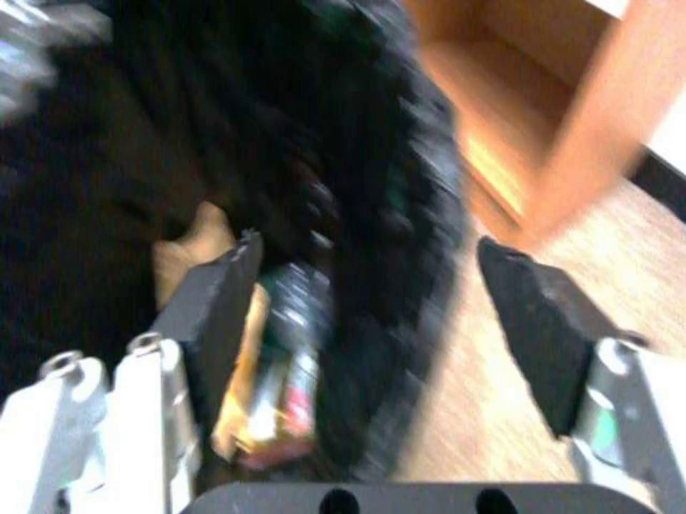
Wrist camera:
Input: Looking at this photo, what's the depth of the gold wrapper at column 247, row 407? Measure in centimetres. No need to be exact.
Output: Relative to the camera, the gold wrapper at column 247, row 407 sits at a depth of 27 cm.
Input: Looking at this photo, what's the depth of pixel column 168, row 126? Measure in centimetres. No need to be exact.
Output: Relative to the camera, pixel column 168, row 126 sits at a depth of 27 cm.
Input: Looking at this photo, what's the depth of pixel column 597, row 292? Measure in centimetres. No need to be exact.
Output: Relative to the camera, pixel column 597, row 292 sits at a depth of 51 cm.
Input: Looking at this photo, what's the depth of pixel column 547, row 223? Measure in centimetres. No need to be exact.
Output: Relative to the camera, pixel column 547, row 223 sits at a depth of 51 cm.
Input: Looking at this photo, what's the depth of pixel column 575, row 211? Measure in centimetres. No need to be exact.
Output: Relative to the camera, pixel column 575, row 211 sits at a depth of 55 cm.
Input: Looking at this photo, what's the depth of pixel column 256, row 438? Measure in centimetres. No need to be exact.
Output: Relative to the camera, pixel column 256, row 438 sits at a depth of 25 cm.
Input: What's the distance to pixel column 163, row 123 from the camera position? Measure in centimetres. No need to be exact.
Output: Pixel column 163, row 123 appears at a camera distance of 26 cm.
